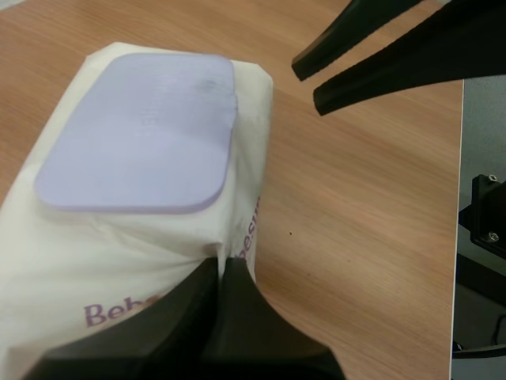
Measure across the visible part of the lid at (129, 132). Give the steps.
Real span ≈ 7.1 cm
Opposite edges: (62, 130), (231, 135)
Span in the image = √((231 − 62)² + (135 − 130)²) = 169 px
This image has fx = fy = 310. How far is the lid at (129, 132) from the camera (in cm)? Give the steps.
Distance from the camera = focal length × real span / span in the image = 310 × 7.1 / 169 = 13.0 cm
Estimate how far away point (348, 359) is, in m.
0.18
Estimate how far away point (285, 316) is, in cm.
18.4
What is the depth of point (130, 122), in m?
0.13
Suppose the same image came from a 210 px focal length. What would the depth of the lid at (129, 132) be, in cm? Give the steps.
Distance from the camera = focal length × real span / span in the image = 210 × 7.1 / 169 = 8.8 cm
